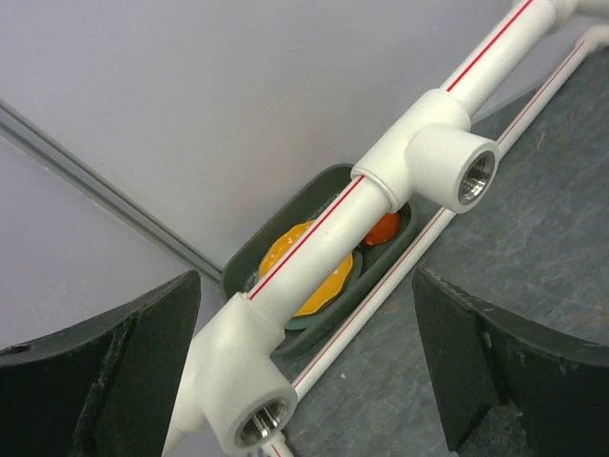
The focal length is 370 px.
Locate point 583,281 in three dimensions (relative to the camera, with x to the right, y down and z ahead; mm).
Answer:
(349, 65, 469)

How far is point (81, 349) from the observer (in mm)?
73

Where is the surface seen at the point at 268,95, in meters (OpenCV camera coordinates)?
(-0.067, -0.221, 0.612)

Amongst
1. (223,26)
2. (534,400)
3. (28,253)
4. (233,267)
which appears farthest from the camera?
(233,267)

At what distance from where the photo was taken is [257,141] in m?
0.661

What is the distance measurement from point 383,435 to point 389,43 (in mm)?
589

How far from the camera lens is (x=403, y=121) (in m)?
0.198

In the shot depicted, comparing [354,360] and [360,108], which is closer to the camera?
[354,360]

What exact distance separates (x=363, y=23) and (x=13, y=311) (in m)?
0.605

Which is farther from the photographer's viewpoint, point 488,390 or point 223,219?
point 223,219

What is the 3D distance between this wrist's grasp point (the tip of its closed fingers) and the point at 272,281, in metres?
0.039

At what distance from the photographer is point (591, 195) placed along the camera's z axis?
1.724 feet

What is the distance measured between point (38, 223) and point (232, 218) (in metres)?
0.337

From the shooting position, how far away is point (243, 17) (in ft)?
1.727

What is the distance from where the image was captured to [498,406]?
0.083 metres

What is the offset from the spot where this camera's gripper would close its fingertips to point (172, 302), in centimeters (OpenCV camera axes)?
(-4.2, 0.5, -3.0)

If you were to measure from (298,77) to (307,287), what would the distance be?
506 mm

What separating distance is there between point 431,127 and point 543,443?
0.149m

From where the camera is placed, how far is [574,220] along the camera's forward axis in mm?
517

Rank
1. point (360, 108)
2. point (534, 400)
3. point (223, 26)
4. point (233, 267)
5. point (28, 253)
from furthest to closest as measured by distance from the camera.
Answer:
point (233, 267), point (360, 108), point (223, 26), point (28, 253), point (534, 400)

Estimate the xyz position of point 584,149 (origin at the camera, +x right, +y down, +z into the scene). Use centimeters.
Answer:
(42.5, -12.5, 57.0)

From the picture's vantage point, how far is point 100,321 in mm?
92

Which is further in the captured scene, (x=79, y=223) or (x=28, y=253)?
(x=79, y=223)

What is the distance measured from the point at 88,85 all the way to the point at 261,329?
1.721 ft

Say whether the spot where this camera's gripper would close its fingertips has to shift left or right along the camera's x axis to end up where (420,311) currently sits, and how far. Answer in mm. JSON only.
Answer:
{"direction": "right", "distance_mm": 43}

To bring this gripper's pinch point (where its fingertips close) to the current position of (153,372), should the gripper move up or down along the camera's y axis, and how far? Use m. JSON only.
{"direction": "down", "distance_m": 0.022}

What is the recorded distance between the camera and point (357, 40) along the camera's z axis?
59.1 cm
